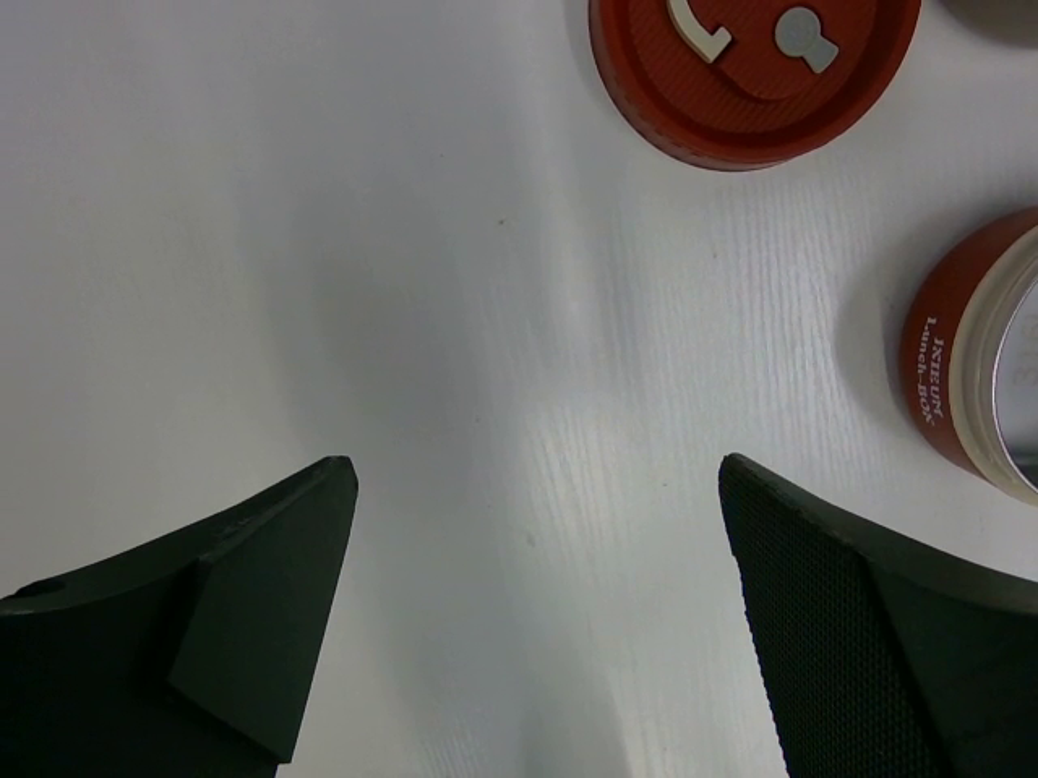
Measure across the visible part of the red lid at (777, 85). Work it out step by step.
True span ≈ 10.0 cm
Edges: (607, 85), (887, 85)
Apparent span = 887 − 607 = 280 px
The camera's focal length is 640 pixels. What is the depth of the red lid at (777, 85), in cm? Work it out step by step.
Distance from the camera = focal length × true span / apparent span = 640 × 10.0 / 280 = 22.9 cm
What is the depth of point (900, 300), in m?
0.26
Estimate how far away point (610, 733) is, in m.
0.30
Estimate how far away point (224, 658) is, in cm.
9.0
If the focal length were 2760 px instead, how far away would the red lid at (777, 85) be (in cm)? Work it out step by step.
Distance from the camera = focal length × true span / apparent span = 2760 × 10.0 / 280 = 98.6 cm
